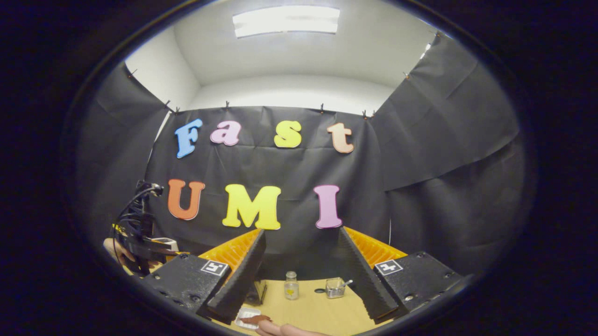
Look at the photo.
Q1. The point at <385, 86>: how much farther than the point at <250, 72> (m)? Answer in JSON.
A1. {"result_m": 0.26}

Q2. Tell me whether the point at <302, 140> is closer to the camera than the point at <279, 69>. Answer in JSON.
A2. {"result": true}

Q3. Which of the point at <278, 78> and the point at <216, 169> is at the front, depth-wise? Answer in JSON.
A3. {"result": "point at <216, 169>"}

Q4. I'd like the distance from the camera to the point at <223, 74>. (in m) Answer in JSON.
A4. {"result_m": 1.50}

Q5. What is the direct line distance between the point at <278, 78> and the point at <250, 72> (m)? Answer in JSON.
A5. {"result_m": 0.44}

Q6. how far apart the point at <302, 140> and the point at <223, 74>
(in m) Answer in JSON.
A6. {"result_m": 1.79}

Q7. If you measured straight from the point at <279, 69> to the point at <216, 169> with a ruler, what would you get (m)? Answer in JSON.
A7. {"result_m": 1.77}

